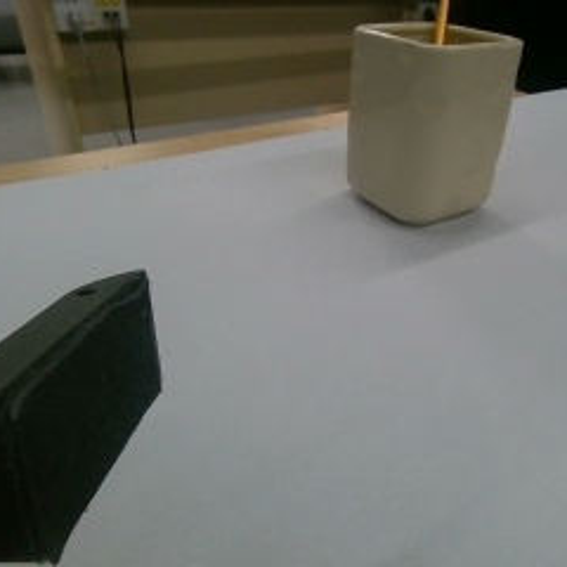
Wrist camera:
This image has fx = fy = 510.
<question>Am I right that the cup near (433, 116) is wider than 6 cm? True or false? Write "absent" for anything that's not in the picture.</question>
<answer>True</answer>
